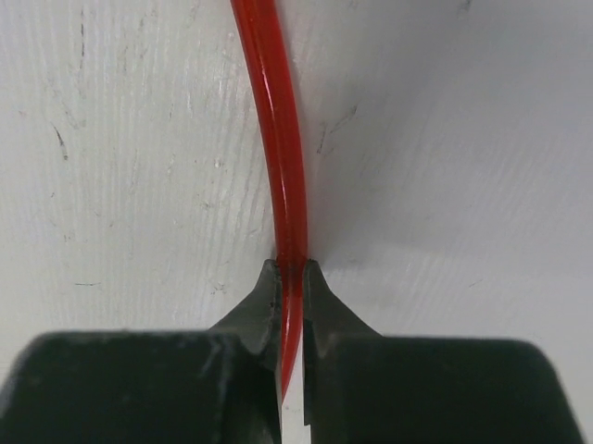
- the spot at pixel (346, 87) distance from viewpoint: 117 millimeters
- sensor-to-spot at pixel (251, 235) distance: 148 millimeters
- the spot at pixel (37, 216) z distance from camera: 156 millimeters
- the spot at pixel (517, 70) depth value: 109 millimeters
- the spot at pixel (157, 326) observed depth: 179 millimeters
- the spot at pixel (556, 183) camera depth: 124 millimeters
